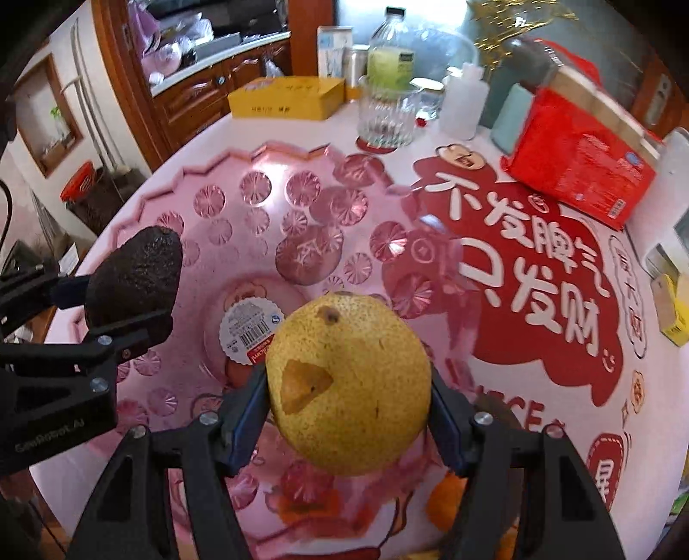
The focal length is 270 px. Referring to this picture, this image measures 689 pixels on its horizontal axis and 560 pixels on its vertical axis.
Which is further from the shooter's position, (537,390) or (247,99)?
(247,99)

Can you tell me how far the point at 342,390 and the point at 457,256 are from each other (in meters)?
0.104

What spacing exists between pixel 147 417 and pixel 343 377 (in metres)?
0.148

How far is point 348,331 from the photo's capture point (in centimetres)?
8.4

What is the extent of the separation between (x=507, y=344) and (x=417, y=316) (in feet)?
0.346

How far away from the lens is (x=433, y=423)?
0.276ft

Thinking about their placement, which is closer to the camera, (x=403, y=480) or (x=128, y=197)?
(x=403, y=480)

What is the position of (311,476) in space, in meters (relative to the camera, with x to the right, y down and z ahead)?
(-0.017, 0.090, 0.110)

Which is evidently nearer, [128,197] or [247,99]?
[247,99]

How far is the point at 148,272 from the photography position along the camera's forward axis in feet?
0.368

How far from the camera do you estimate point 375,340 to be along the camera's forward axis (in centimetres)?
8.3

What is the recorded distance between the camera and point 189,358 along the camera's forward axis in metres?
0.173

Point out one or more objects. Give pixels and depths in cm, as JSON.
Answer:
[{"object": "yellow pear", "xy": [349, 384], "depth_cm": 7.7}, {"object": "red printed mat", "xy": [538, 267], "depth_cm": 22.5}, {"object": "barcode sticker", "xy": [250, 328], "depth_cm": 18.7}]

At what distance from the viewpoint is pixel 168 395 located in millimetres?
144

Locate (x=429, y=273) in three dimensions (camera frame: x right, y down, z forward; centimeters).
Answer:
(5.0, -1.4, 15.0)

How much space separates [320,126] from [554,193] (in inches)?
14.08

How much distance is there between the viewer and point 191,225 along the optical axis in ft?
0.635

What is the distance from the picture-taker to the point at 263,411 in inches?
3.56
